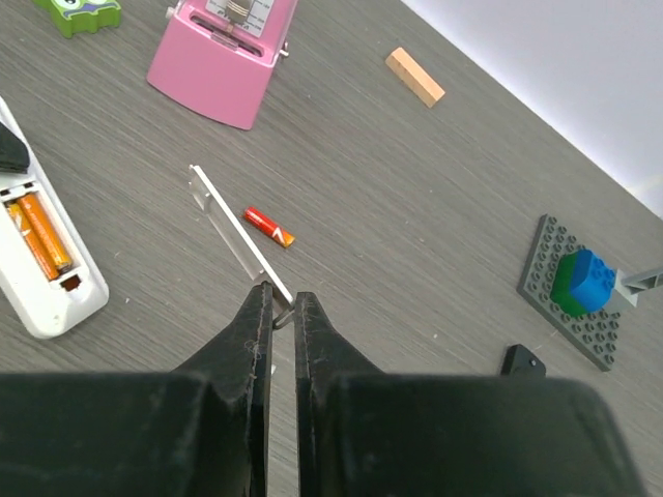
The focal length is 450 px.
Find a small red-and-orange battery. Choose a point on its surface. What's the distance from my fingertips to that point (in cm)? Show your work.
Where the fingertips would meet: at (284, 300), depth ≈ 14.9 cm
Small red-and-orange battery: at (253, 216), depth ≈ 34.0 cm
Ahead = object depth − fingertip depth = 34.0 − 14.9 = 19.1 cm
Right of the fingertips ≈ -2.8 cm
Down from the fingertips ≈ -4.2 cm
Distance = √(ahead² + right² + down²) = √(19.1² + (-2.8)² + (-4.2)²) = 19.8 cm
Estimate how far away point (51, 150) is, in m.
0.301
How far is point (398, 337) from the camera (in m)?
0.364
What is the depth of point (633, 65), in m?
0.558
